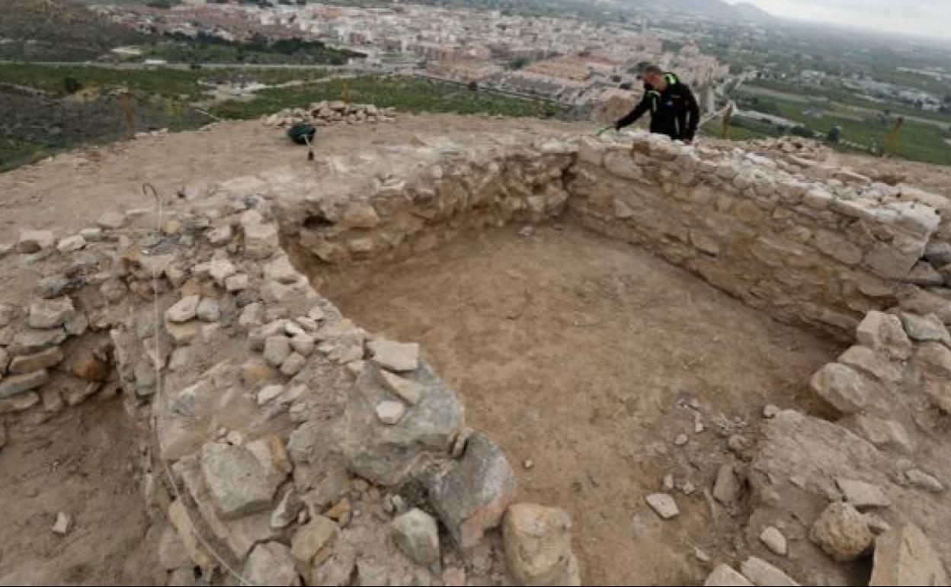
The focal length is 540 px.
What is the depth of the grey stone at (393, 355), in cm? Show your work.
Edges: (367, 347), (420, 355)
Actual size ≈ 32.3 cm
Size in the image = √((420 - 367)² + (355 - 347)²) = 54 px
Depth = focal length · actual size / size in the image = 540 · 32.3 / 54 = 323.0 cm
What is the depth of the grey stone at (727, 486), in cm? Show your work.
Edges: (726, 463), (725, 504)
Actual size ≈ 28.9 cm
Size in the image = √((726 - 725)² + (504 - 463)²) = 41 px
Depth = focal length · actual size / size in the image = 540 · 28.9 / 41 = 380.6 cm
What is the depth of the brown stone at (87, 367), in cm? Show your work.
Edges: (70, 367), (108, 367)
Actual size ≈ 34.0 cm
Size in the image = 108 - 70 = 38 px
Depth = focal length · actual size / size in the image = 540 · 34.0 / 38 = 483.2 cm
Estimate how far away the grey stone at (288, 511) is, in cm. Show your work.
Edges: (296, 491), (273, 529)
Actual size ≈ 23.9 cm
Size in the image = √((296 - 273)² + (529 - 491)²) = 44 px
Depth = focal length · actual size / size in the image = 540 · 23.9 / 44 = 293.3 cm
